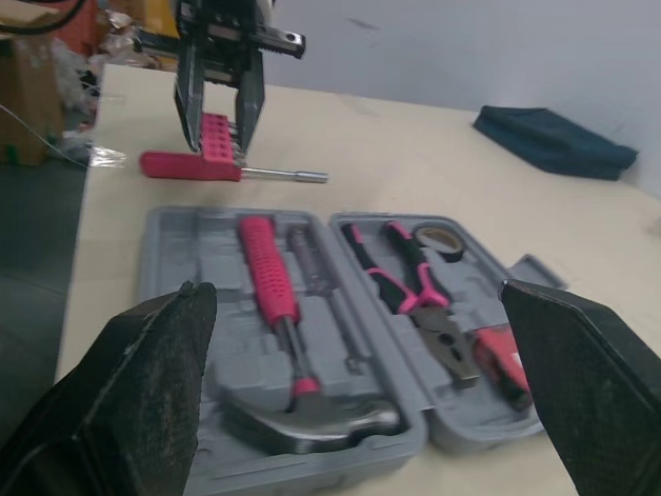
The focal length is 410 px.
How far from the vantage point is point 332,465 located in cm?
15.6

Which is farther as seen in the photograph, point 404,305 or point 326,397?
point 404,305

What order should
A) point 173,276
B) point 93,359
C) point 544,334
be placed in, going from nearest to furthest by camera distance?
point 93,359 → point 544,334 → point 173,276

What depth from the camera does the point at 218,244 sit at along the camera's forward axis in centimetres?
27.8

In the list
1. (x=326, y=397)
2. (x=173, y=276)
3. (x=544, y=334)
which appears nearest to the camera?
(x=544, y=334)

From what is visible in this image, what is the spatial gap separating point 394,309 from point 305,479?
4.73 inches

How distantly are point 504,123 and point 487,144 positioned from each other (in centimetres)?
5.5

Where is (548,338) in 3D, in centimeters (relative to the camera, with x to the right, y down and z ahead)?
(4.2, 1.7, 7.9)

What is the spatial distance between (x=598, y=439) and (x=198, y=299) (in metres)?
0.08

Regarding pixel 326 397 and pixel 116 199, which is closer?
pixel 326 397

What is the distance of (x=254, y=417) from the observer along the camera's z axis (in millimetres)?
166

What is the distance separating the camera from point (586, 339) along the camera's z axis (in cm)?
6.8

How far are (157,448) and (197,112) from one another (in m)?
0.21

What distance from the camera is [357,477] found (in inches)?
6.45

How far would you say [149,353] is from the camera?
64 mm

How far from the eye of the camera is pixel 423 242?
1.087 ft

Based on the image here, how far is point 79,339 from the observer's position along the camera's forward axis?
20.2 cm

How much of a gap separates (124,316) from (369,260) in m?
0.22

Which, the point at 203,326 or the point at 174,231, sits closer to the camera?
the point at 203,326

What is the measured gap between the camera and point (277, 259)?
25.7cm

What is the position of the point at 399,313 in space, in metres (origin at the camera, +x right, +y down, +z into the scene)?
(0.041, 0.039, 0.247)

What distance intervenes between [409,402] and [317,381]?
0.143 ft

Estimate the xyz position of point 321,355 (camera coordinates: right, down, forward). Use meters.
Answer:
(-0.004, 0.053, 0.207)
